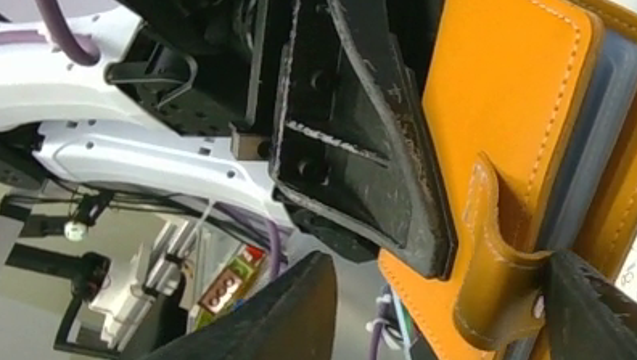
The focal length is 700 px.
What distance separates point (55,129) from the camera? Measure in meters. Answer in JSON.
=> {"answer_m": 0.532}
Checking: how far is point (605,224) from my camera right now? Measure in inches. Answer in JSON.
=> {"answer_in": 5.7}
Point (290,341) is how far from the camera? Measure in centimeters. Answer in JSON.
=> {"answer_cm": 10.4}
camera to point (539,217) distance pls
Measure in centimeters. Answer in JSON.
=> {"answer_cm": 14.5}
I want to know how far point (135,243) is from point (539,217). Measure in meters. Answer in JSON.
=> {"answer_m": 1.421}
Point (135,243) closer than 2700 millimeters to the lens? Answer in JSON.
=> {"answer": true}
